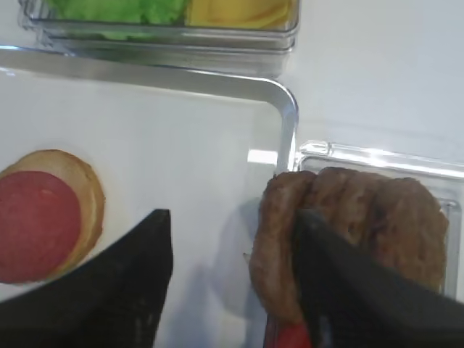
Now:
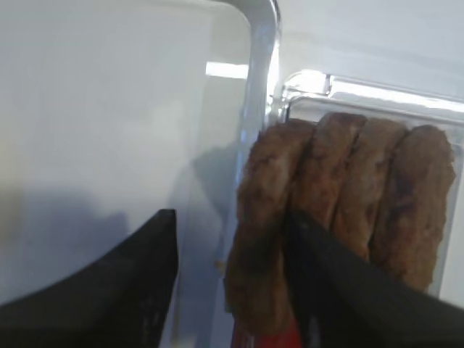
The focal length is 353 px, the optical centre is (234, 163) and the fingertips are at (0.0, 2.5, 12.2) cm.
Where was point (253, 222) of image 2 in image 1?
[267, 224]
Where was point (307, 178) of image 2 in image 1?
[306, 205]
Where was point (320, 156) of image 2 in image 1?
[316, 191]
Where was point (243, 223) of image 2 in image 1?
[261, 225]
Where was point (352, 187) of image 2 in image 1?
[340, 212]
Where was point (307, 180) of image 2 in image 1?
[306, 206]
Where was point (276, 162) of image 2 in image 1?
[282, 190]
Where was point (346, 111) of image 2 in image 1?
[343, 166]
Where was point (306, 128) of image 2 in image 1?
[309, 174]
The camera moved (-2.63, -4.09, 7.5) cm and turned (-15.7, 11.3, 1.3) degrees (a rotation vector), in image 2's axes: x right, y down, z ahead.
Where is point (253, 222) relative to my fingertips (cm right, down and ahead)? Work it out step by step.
Same point in image 1: (267, 224)
Lens distortion: small
Corrected for the turn = (267, 224) rotated by (15.7, -11.3, -1.3) degrees = (197, 126)
Shift in y = 126 - 222 = -96 px
Pixels from centre = 126 - 163 = -37 px
Depth = (focal length * move down - pixels from centre * move ahead) / shift = (353 * (-4.09) - (-37) * 7.5) / (-96) = (-1443.77 - (-277.5)) / (-96) = -1166.27 / (-96) = 12.1 cm
Right of the camera = (x - centre x) * depth / focal length = (253 - 234) * 12.1 / 353 = 0.7 cm
Down from the camera = (y - centre y) * depth / focal length = (222 - 163) * 12.1 / 353 = 2.0 cm
From the fingertips = (right, down, depth) - fingertips = (0.7, 2.0, 12.1) - (0.0, 2.5, 12.2) = (0.7, -0.5, -0.1) cm
Is that point where the fingertips would close? yes
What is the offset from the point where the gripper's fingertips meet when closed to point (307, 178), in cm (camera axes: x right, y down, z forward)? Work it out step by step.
Same point in image 1: (306, 205)
Lens distortion: small
Corrected for the turn = (306, 205) rotated by (15.7, -11.3, -1.3) degrees = (235, 107)
Shift in x = 235 - 307 = -72 px
Pixels from centre = 235 - 234 = 1 px
Depth = (focal length * move right - pixels from centre * move ahead) / shift = (353 * (-2.63) - 1 * 7.5) / (-72) = (-928.39 - 7.5) / (-72) = -935.89 / (-72) = 13.0 cm
Right of the camera = (x - centre x) * depth / focal length = (307 - 234) * 13.0 / 353 = 2.7 cm
Down from the camera = (y - centre y) * depth / focal length = (178 - 163) * 13.0 / 353 = 0.6 cm
From the fingertips = (right, down, depth) - fingertips = (2.7, 0.6, 13.0) - (0.0, 2.5, 12.2) = (2.7, -1.9, 0.8) cm
Is that point where the fingertips would close? maybe
